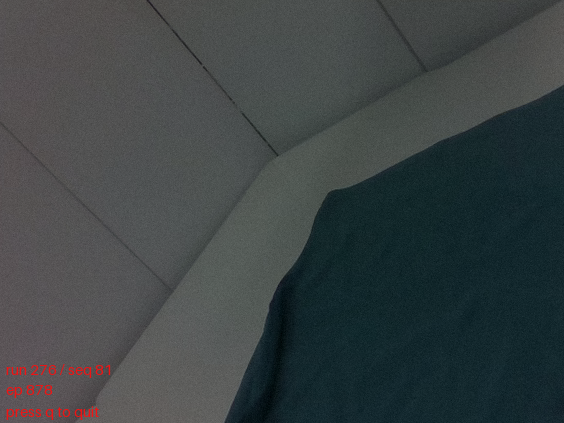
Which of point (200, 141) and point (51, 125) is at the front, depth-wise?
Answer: point (51, 125)
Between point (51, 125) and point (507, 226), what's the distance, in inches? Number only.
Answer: 28.3
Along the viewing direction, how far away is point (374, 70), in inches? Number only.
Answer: 39.4
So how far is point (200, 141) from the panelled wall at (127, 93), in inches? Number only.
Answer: 6.0
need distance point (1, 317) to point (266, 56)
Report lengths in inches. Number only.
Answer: 22.8
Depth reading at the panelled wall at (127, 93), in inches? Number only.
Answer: 41.7
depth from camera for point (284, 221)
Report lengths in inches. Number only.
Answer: 35.3
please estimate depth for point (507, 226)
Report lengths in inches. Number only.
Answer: 19.5
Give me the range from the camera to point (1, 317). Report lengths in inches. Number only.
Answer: 33.6
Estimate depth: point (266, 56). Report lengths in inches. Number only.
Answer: 42.4
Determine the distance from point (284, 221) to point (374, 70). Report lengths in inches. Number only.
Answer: 11.8
